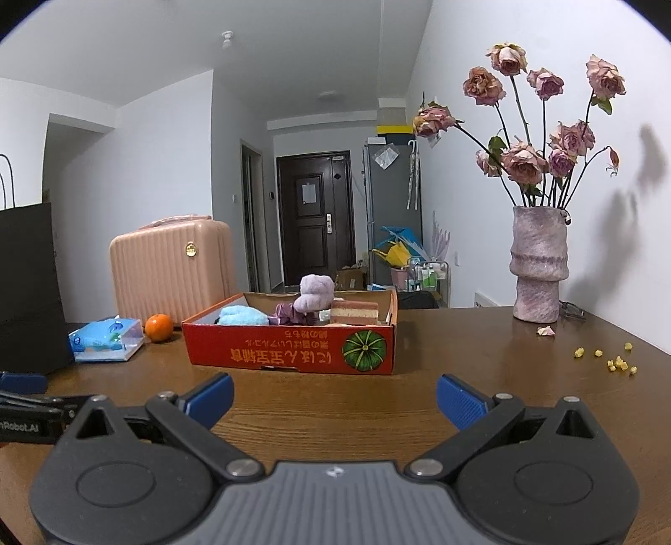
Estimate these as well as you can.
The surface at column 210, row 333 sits 44 centimeters from the camera.
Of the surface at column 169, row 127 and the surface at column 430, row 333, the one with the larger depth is the surface at column 169, row 127.
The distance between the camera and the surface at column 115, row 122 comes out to 246 centimeters.
